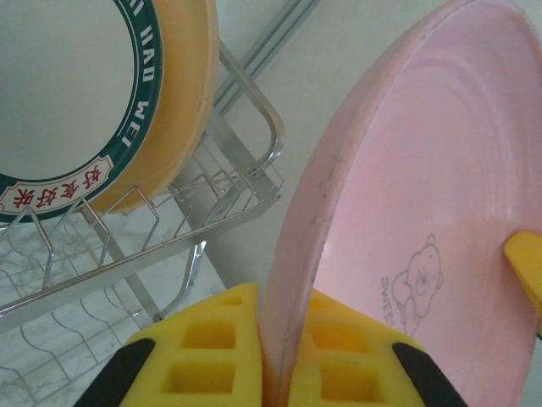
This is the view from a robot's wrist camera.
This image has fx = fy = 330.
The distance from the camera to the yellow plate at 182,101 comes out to 17 cm.
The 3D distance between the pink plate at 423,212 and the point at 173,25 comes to 16 cm.
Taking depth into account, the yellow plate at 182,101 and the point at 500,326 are 22 cm apart.
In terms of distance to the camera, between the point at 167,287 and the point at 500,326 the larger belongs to the point at 167,287.
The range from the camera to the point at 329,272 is 12 cm.
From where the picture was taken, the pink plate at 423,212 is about 15 cm away.
